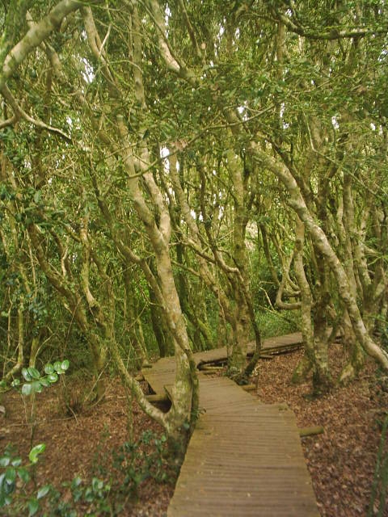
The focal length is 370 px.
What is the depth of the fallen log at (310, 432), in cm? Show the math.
Edge pixels: (299, 433), (323, 429)
True size ≈ 30.5 cm
Apparent size = √((323 − 299)² + (433 − 429)²) = 24 px
Distance from the camera = focal length × true size / apparent size = 370 × 30.5 / 24 = 470.2 cm
